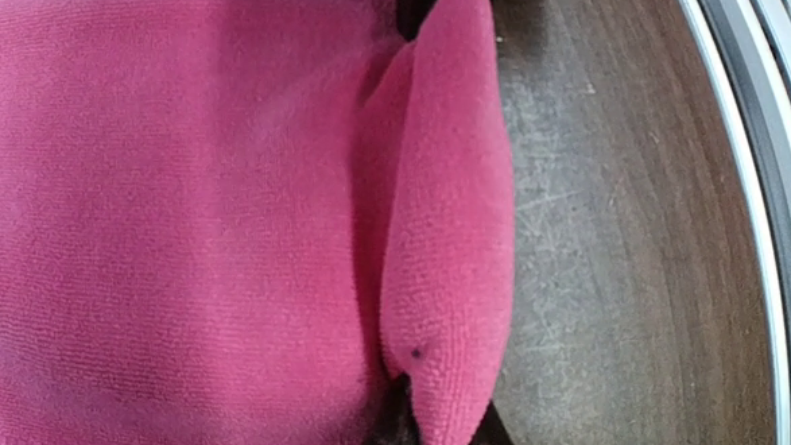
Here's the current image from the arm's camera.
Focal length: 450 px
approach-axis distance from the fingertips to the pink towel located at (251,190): 2.8 centimeters
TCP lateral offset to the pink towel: left by 4.5 centimeters
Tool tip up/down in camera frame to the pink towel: up
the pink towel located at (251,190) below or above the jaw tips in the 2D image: above
